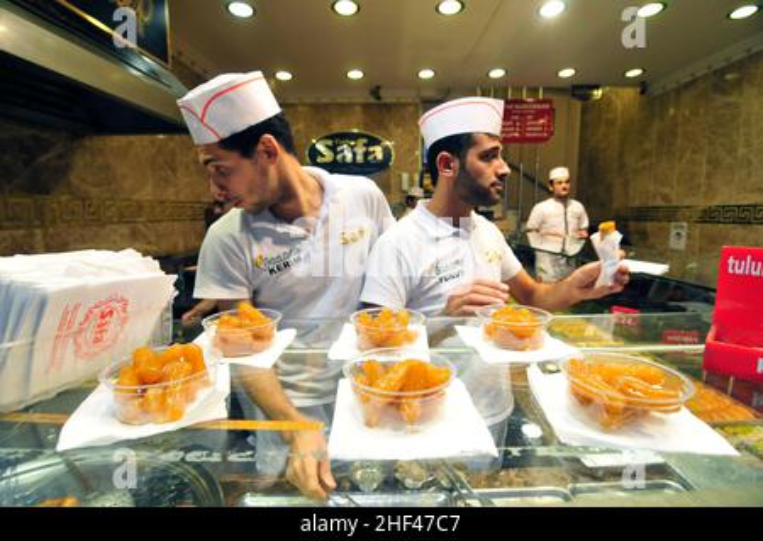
Prompt: Find the true width of the man wearing white chef hat located at 280,238.
Response: 1.7 feet

Prompt: Need depth of the chef hat located at 228,105 from the camera.
Response: 3.7 feet

